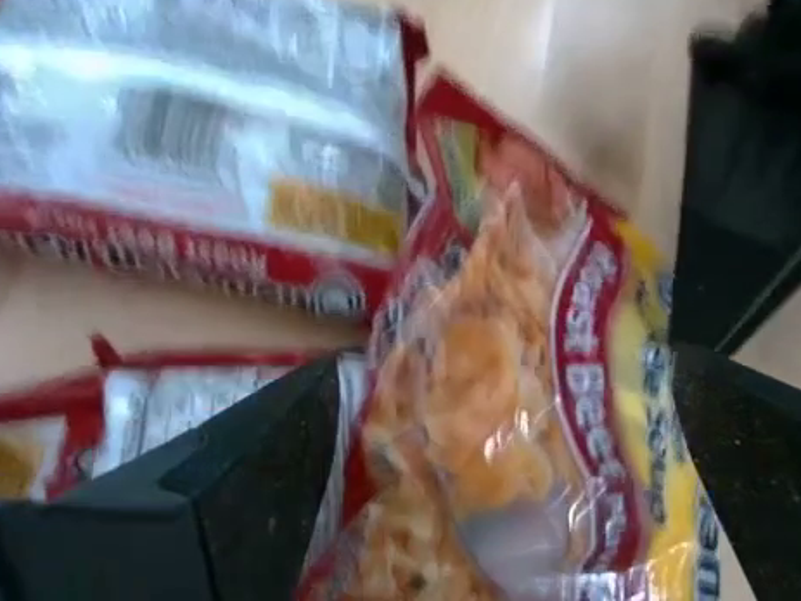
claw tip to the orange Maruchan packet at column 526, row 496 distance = 0.026 meters
